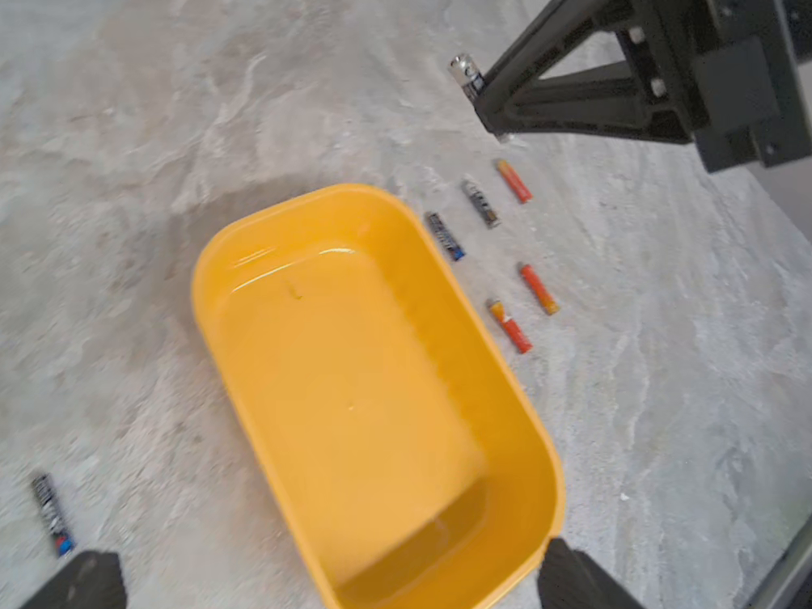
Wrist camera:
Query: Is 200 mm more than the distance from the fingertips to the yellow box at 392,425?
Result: no
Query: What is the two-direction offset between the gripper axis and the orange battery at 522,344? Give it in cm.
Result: 14.1 cm right, 16.0 cm down
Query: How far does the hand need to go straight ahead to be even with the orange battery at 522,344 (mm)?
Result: approx. 284 mm
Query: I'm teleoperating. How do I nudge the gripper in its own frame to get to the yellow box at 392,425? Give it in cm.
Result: 3.6 cm right, 17.5 cm down, 21.8 cm forward
